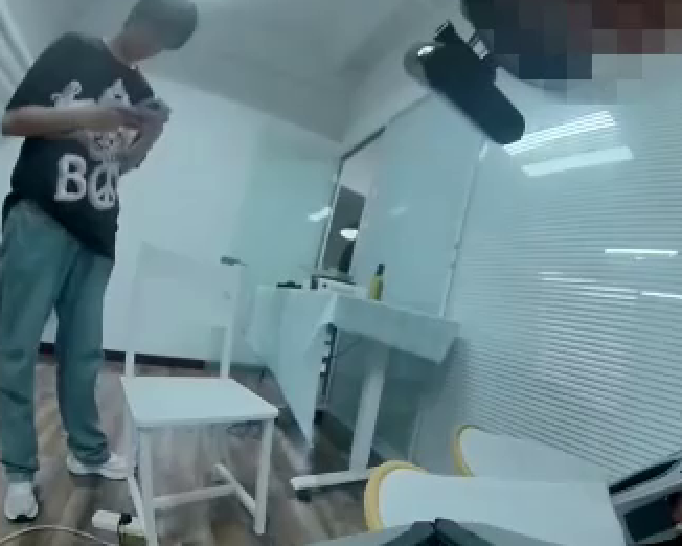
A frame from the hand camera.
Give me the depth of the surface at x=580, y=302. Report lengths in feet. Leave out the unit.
3

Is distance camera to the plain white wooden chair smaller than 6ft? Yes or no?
yes

